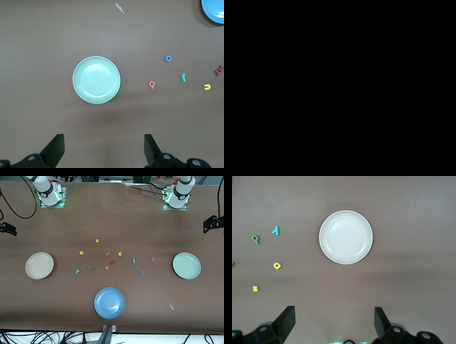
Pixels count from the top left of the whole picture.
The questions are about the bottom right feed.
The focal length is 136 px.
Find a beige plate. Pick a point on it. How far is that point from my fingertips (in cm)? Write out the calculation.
Where the fingertips would meet: pixel (336, 309), depth ≈ 16.4 cm
Beige plate: pixel (345, 237), depth ≈ 52.3 cm
Forward = object depth − fingertip depth = 52.3 − 16.4 = 35.9 cm
Right of the fingertips ≈ 1.5 cm
Down from the fingertips ≈ -14.7 cm
Distance = √(forward² + right² + down²) = √(35.9² + 1.5² + (-14.7)²) = 38.8 cm
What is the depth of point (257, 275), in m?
0.567
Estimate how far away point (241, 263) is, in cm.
55.3
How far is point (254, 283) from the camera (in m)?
0.577
